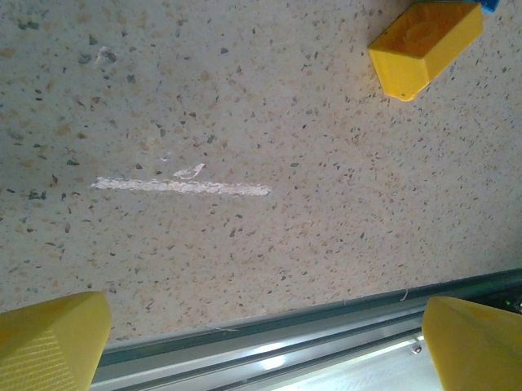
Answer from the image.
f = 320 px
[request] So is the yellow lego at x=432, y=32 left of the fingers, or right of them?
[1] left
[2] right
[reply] 2
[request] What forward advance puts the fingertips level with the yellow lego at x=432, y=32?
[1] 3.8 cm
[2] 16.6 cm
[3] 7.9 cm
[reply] 3
